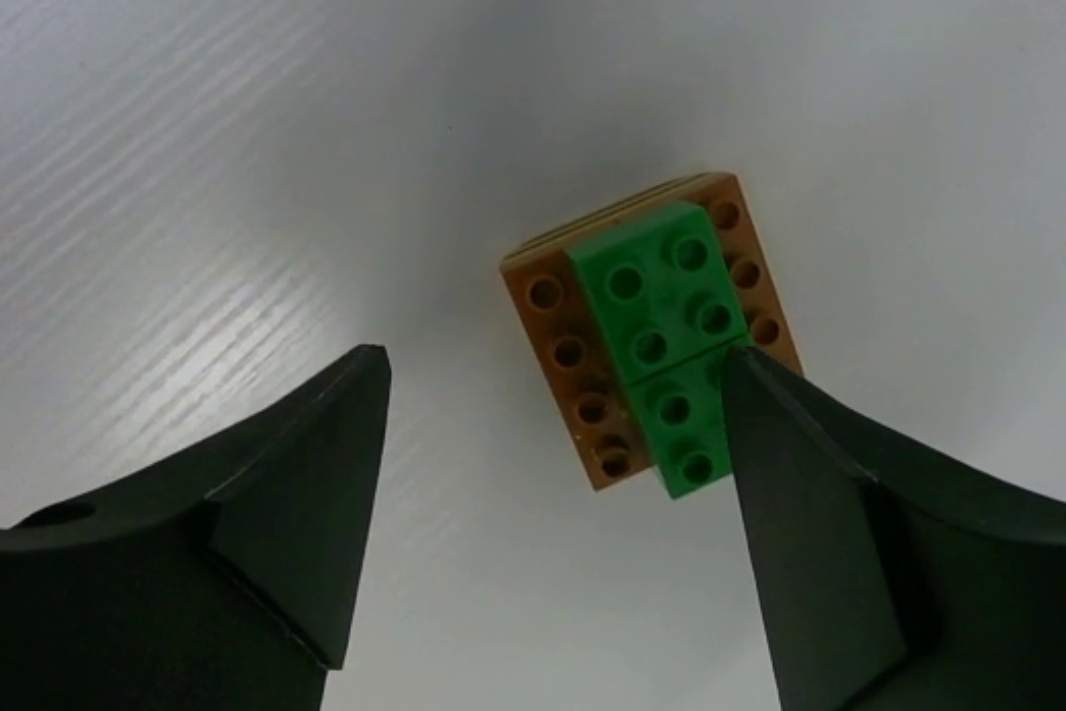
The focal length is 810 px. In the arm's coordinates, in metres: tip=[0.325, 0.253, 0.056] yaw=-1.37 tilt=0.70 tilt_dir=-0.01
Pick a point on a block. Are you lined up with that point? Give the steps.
Block: at (653, 333)
Going straight down, the gripper lands at: (521, 315)
Error right in the image: about 0.025 m
Error up in the image: about 0.000 m
Image right, in the arm's axes = (cos(yaw), sin(yaw)) = (cos(-1.37), sin(-1.37)) = (0.199, -0.980)
Image up, in the arm's axes = (-sin(yaw), cos(yaw)) = (0.980, 0.199)
Move = error right * image right + error up * image up = 0.025 * (0.199, -0.980) + 0.000 * (0.980, 0.199) = (0.005, -0.025) m
Target = tip + move = (0.325, 0.253) + (0.005, -0.025) = (0.330, 0.228) m
Distance to move = sqrt(0.005^2 + (-0.025)^2) = 0.025 m
Lined up (within 0.02 m)? 0.025 >= 0.02, so no
